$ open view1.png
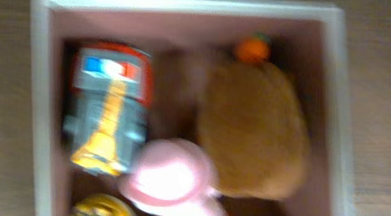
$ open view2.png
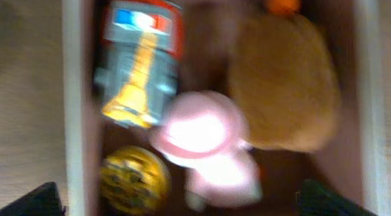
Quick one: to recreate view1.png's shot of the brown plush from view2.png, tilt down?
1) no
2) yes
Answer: 1
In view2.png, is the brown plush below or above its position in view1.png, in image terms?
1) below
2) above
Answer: 2
